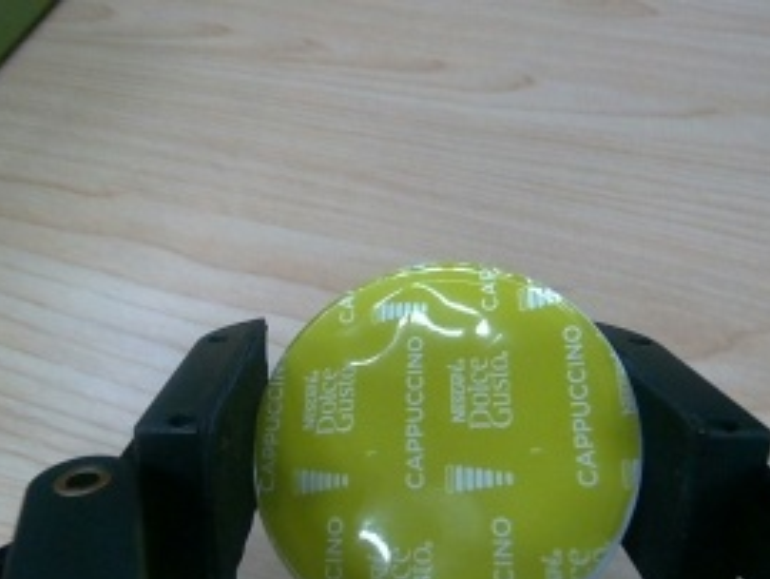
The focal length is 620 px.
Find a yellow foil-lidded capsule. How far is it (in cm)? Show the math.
Location: (449, 446)
Edges: (258, 456), (640, 456)
Size in pixels = 640 - 258 = 382 px
Physical size ≈ 4.9 cm
Depth = focal length × physical size / size in pixels = 620 × 4.9 / 382 = 8.0 cm
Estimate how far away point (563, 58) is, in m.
0.235
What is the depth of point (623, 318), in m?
0.169
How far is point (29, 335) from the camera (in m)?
0.161
